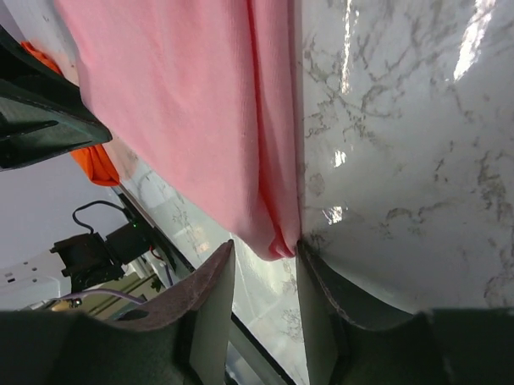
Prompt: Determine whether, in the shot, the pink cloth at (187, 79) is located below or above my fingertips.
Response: above

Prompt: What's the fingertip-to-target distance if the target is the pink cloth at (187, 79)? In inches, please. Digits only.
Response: 3.1

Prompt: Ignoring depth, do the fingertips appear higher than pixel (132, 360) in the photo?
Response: yes

